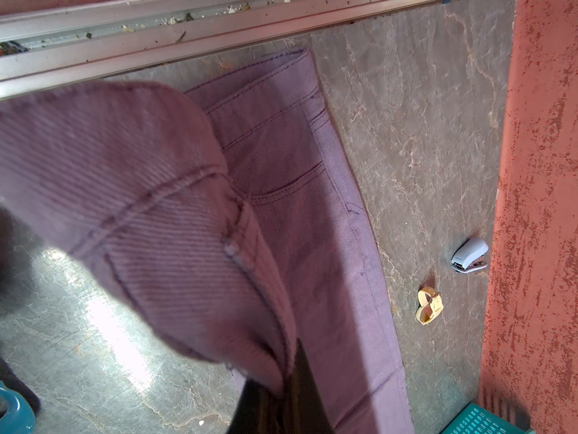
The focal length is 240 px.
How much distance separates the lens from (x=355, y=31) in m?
0.245

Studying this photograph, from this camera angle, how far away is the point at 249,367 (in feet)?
0.232

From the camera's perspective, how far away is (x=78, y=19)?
0.572ft

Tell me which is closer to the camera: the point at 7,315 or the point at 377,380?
the point at 7,315

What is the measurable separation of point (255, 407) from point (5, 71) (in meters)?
0.257

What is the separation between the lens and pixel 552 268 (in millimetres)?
438

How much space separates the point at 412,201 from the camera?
1.145 feet

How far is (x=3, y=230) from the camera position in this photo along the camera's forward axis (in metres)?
0.162

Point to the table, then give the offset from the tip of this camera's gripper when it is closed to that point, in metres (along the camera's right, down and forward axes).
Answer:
(110, 323), offset (-0.153, 0.037, 0.115)

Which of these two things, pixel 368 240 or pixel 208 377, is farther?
pixel 368 240

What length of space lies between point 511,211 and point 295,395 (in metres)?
0.564

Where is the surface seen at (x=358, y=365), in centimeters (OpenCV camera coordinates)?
(10.6, 21.4, 38.3)

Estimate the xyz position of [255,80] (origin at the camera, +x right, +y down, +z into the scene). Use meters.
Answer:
(-0.030, -0.112, 0.213)

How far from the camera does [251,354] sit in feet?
0.240

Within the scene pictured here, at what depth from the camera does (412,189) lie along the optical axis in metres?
0.342

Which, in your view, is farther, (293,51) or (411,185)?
(411,185)

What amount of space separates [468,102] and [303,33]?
0.265 metres

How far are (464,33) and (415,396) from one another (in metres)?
0.586
